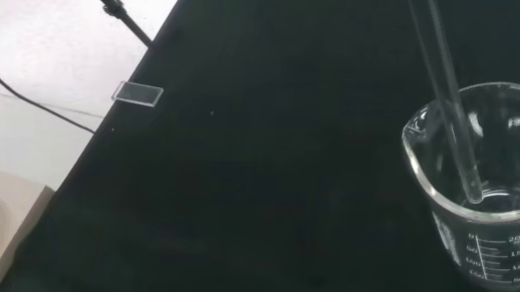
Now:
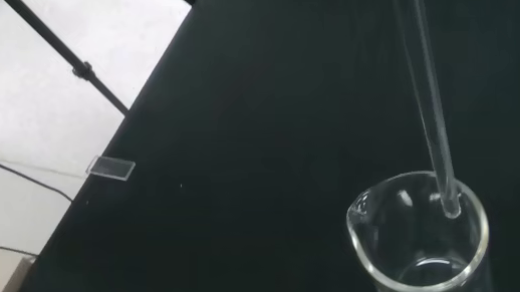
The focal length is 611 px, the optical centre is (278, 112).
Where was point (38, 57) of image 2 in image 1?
[72, 0]
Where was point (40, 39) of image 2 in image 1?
out of view
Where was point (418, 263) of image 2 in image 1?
[483, 193]
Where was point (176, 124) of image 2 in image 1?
[207, 48]
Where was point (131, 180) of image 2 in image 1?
[158, 106]
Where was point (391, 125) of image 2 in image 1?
[448, 45]
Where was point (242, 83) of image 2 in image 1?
[279, 3]
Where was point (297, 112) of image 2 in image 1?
[340, 33]
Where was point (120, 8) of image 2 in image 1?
out of view
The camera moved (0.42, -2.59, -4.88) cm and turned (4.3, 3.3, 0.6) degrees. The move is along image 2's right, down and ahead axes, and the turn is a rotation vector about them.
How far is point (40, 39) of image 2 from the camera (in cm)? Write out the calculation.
In image 1: out of view, so can't triangulate
Depth by eye ≈ 218.5 cm
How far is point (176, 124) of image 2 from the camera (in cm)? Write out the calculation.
In image 1: (207, 48)
Lens distortion: small
Corrected for the turn = (207, 48) rotated by (-4.3, -3.3, -0.6) degrees = (171, 95)
Shift in y = 95 - 124 = -29 px
Pixels from centre = 95 - 112 = -17 px
Depth = (focal length * move down - pixels from centre * move ahead) / shift = (611 * (-2.59) - (-17) * (-4.88)) / (-29) = (-1582.49 - 82.96) / (-29) = -1665.45 / (-29) = 57.4 cm
